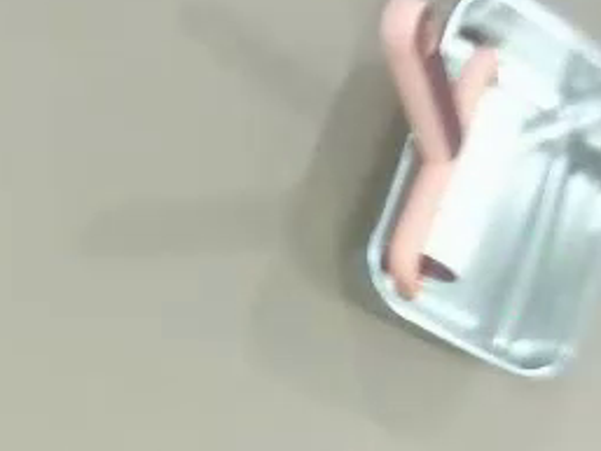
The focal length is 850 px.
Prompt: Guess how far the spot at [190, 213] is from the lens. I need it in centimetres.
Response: 42.1 centimetres

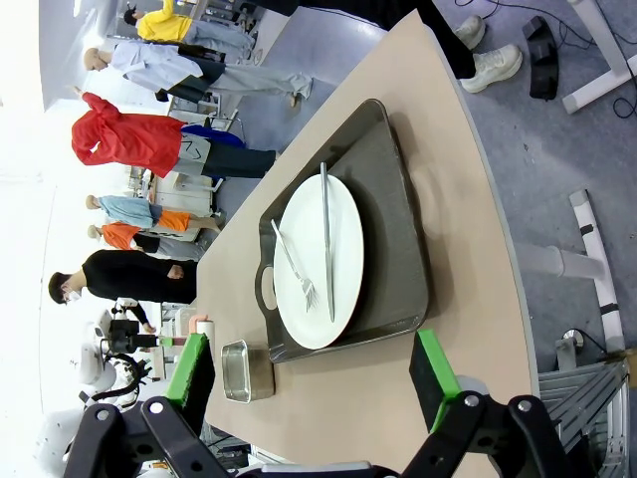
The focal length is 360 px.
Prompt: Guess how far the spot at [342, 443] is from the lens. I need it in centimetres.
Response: 46.0 centimetres

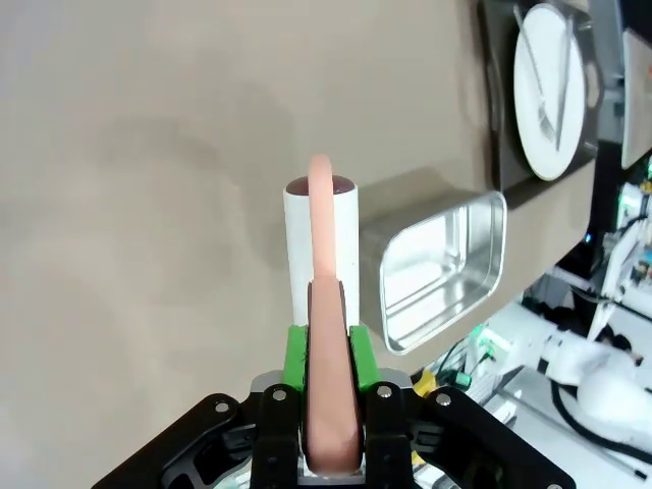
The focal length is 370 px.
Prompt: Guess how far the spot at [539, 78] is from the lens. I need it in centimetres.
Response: 40.6 centimetres

